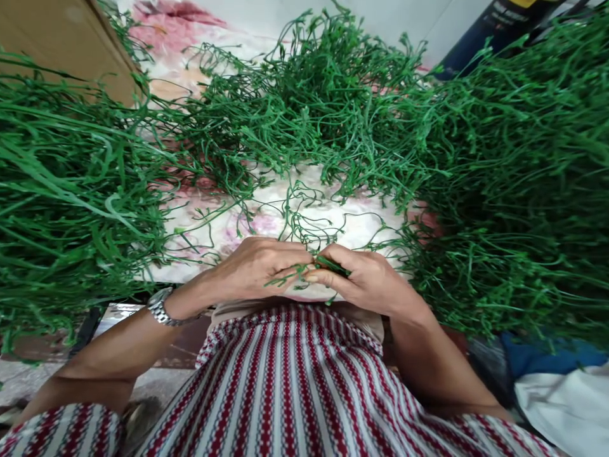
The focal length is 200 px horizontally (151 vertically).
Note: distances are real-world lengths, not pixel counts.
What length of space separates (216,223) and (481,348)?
3.170 feet

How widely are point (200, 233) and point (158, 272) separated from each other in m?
0.077

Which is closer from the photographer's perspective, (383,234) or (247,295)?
(247,295)

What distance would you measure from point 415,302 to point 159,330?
0.809ft

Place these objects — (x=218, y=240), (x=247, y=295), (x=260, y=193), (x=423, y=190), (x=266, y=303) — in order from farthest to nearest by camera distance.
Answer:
(x=266, y=303), (x=423, y=190), (x=260, y=193), (x=218, y=240), (x=247, y=295)

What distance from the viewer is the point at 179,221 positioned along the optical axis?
0.823ft

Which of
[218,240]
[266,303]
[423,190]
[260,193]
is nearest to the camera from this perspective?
[218,240]

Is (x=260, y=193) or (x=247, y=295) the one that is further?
(x=260, y=193)

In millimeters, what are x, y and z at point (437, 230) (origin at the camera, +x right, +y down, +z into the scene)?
(194, 3, 311)

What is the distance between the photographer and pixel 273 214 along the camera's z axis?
280 millimetres

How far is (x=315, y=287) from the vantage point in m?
0.256

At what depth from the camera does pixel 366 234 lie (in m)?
0.296

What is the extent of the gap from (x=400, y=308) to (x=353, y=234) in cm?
13.2

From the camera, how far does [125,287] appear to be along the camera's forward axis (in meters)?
0.177

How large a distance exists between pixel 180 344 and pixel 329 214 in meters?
0.533

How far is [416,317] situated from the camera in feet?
0.653

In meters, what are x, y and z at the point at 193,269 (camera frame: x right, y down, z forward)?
(-0.138, 0.067, 0.239)

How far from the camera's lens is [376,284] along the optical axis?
0.187 metres

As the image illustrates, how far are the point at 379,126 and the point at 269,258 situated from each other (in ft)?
0.880

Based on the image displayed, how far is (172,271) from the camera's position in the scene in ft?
0.765

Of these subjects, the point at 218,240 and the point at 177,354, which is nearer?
the point at 218,240

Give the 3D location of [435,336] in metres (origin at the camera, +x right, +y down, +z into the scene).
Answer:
(0.128, 0.140, 0.212)

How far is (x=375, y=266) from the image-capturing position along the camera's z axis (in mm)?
189
